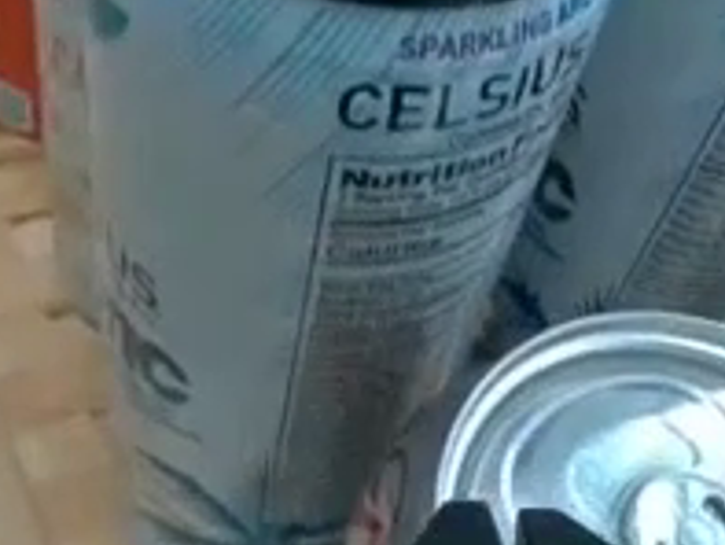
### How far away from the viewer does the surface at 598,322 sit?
about 13.2 centimetres

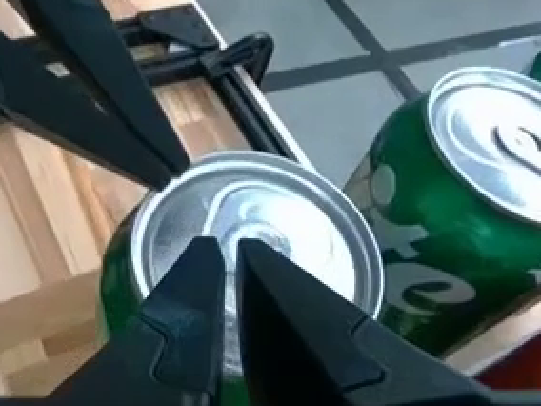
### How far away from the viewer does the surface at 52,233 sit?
about 43.7 centimetres

